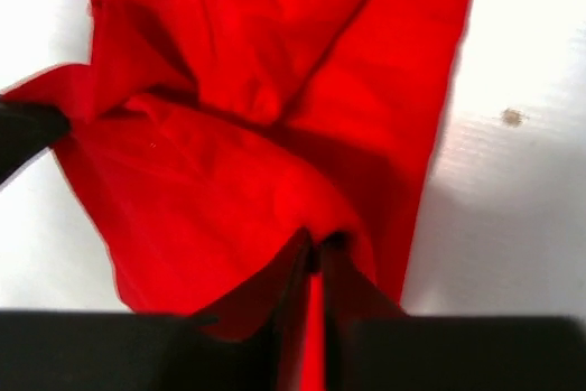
Checking: how far is the cloth at (257, 82) from my camera right now?
(1) 181 millimetres
(2) 484 millimetres
(3) 296 millimetres
(4) 110 millimetres
(1)
If I wanted my jaws lined up with the cloth at (257, 82), how far would I slide sideways?
(1) right by 26 millimetres
(2) left by 26 millimetres
(2)
